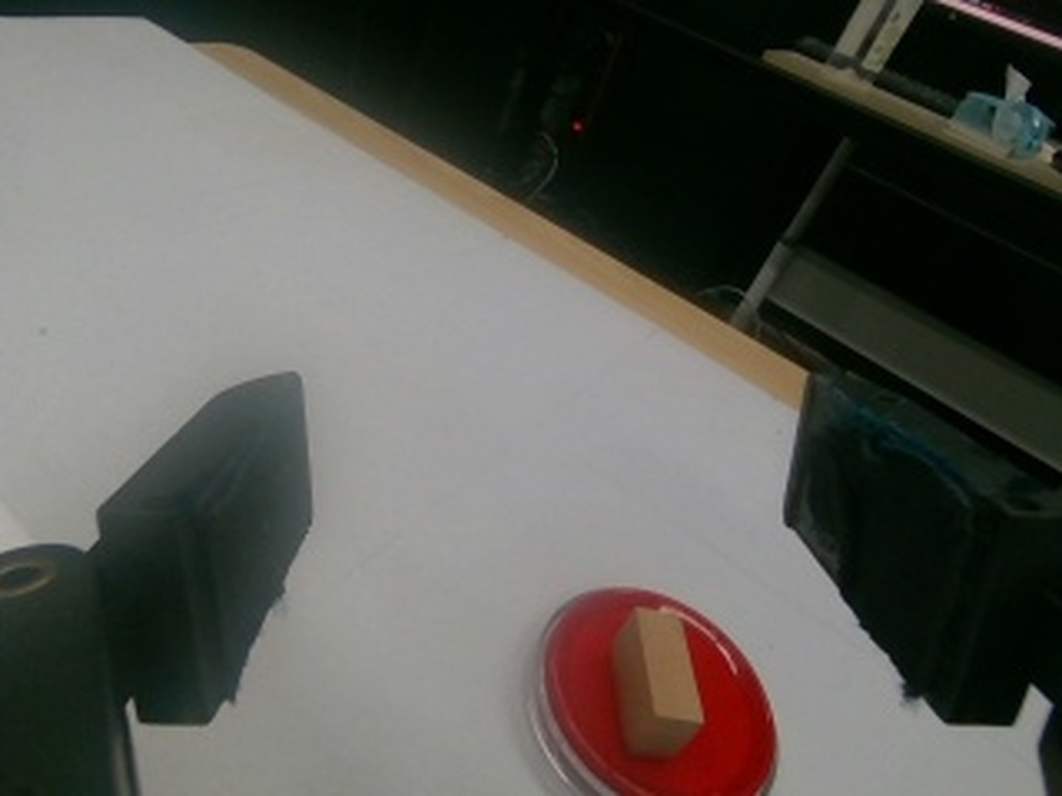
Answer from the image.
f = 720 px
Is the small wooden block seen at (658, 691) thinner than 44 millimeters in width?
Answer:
Yes.
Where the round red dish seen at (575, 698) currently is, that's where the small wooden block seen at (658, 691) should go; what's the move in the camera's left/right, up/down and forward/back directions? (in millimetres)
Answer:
left by 21, down by 9, forward by 17
